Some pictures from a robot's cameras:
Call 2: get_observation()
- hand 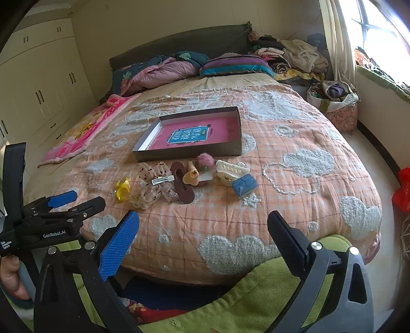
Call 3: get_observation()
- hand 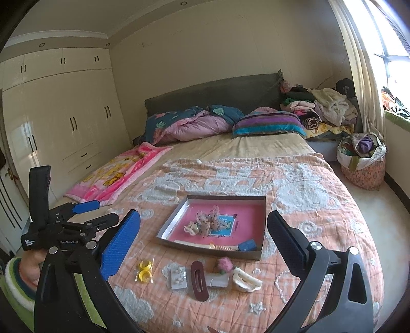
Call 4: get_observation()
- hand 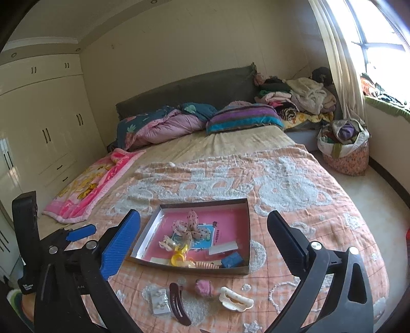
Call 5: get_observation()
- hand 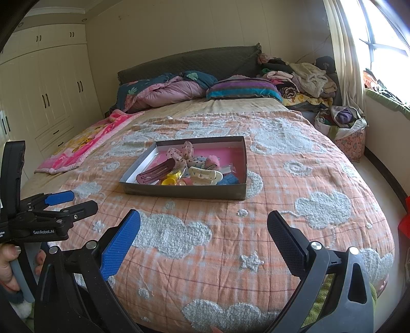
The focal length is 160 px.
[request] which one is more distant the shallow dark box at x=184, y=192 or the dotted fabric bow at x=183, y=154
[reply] Looks like the dotted fabric bow.
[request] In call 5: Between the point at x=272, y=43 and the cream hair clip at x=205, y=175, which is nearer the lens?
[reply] The cream hair clip at x=205, y=175 is nearer.
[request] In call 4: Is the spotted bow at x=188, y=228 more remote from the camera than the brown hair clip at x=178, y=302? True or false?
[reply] True
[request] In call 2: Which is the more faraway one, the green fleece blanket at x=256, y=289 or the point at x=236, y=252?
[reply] The point at x=236, y=252 is deeper.
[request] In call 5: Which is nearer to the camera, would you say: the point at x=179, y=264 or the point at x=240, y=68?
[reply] Closer: the point at x=179, y=264
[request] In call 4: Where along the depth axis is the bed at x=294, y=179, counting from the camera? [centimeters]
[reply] Roughly 51.6 centimetres.
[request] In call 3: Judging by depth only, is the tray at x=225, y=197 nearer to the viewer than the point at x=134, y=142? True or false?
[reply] True
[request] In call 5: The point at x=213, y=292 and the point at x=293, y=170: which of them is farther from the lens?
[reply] That would be the point at x=293, y=170.
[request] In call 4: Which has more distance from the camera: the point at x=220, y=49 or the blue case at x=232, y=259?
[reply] I think the point at x=220, y=49.
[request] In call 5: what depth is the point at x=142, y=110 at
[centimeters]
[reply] That's 141.0 centimetres.
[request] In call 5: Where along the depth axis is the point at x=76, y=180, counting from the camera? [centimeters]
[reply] Looks like 46.7 centimetres.
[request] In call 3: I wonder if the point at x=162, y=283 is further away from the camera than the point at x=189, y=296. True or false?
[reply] True
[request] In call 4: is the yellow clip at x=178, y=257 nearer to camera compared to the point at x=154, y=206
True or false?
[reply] True
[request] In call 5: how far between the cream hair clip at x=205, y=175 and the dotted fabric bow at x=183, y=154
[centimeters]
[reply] Straight line: 14.0 centimetres.
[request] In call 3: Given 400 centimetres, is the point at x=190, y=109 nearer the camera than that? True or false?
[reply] True
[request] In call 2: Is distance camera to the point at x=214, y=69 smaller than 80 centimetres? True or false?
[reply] False
